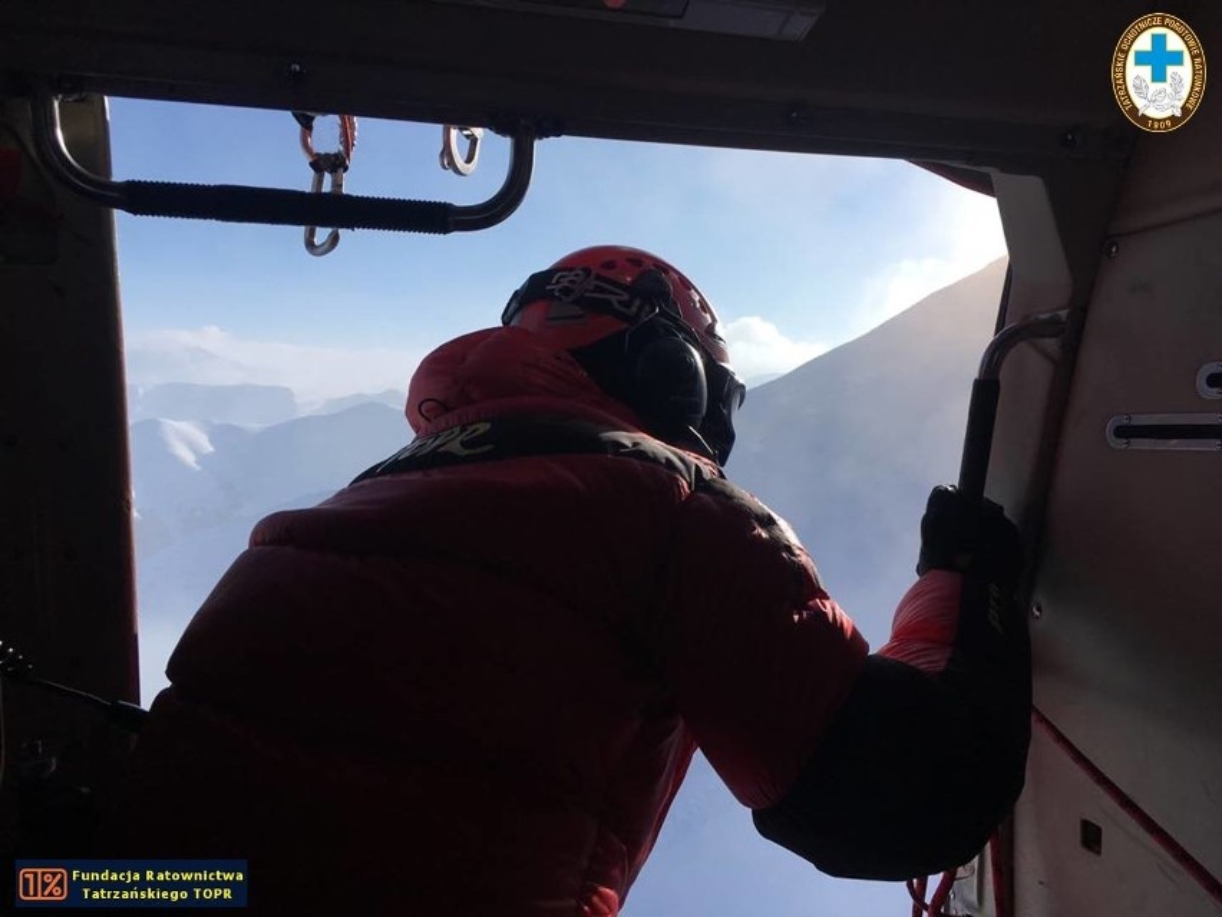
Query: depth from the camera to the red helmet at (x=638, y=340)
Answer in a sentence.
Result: Looking through the camera, the red helmet at (x=638, y=340) is about 877 mm away.
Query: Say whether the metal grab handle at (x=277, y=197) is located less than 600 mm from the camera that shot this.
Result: No
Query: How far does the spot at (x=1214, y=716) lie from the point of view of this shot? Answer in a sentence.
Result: The z-distance from the camera to the spot at (x=1214, y=716) is 743 mm.
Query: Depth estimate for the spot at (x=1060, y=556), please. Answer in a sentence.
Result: Judging by eye, the spot at (x=1060, y=556) is 956 mm from the camera.
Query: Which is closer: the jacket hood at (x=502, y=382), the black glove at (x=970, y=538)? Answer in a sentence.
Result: Between the jacket hood at (x=502, y=382) and the black glove at (x=970, y=538), the lens is nearest to the jacket hood.
